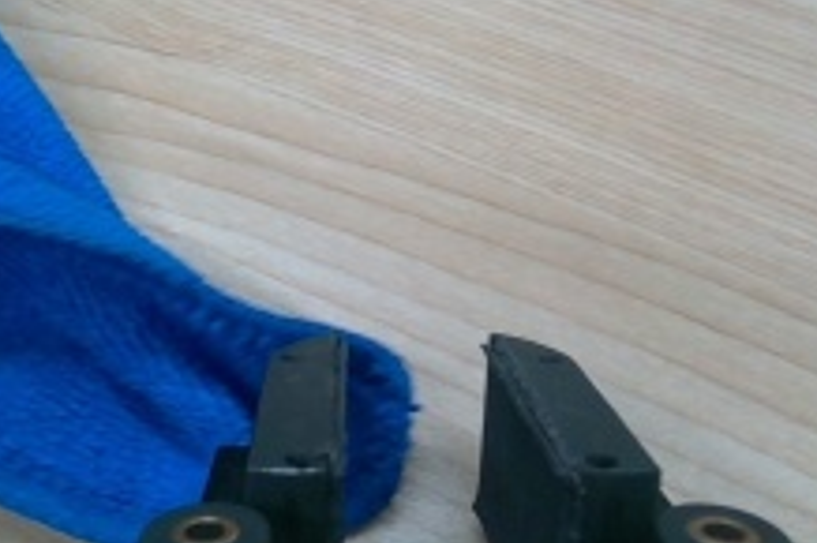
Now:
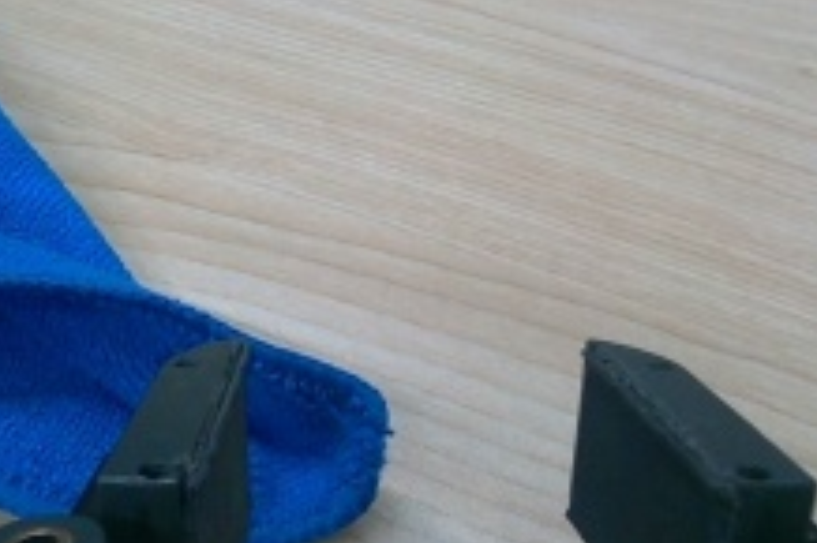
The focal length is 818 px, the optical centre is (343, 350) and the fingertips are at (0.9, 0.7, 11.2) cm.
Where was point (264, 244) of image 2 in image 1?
[275, 164]
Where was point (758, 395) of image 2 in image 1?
out of view
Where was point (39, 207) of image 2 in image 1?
out of view
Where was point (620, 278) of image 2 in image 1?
[709, 232]
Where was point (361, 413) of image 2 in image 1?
[383, 384]
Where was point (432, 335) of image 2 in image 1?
[475, 288]
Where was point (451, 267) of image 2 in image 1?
[502, 206]
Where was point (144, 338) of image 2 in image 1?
[123, 282]
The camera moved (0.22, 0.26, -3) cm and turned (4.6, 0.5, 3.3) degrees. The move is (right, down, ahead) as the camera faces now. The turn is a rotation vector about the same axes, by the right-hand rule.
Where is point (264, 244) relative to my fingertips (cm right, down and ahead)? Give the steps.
Same point in image 1: (275, 164)
Lens distortion: small
With the camera's turn undone = (275, 164) rotated by (-4.6, -0.5, -3.3) degrees = (260, 236)
Disparity in y = 236 - 244 = -8 px, too small to triangulate
Depth ≈ 18.2 cm
Right of the camera = (x - centre x) × depth / focal length = (264 - 343) × 18.2 / 818 = -1.8 cm
Down from the camera = (y - centre y) × depth / focal length = (244 - 350) × 18.2 / 818 = -2.4 cm
Offset = (right, down, depth) - fingertips = (-1.8, -2.4, 18.2) - (0.9, 0.7, 11.2) = (-2.7, -3.1, 7.0) cm
Would the fingertips close on that exact spot? no
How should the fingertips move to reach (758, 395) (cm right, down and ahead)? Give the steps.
Same point in image 1: out of view, so can't triangulate
Depth ≈ 15.2 cm
Right of the camera = (x - centre x) × depth / focal length = (758 - 343) × 15.2 / 818 = 7.7 cm
Down from the camera = (y - centre y) × depth / focal length = (395 - 350) × 15.2 / 818 = 0.8 cm
Offset = (right, down, depth) - fingertips = (7.7, 0.8, 15.2) - (0.9, 0.7, 11.2) = (6.8, 0.1, 4.0) cm
Would the fingertips close on that exact spot? no
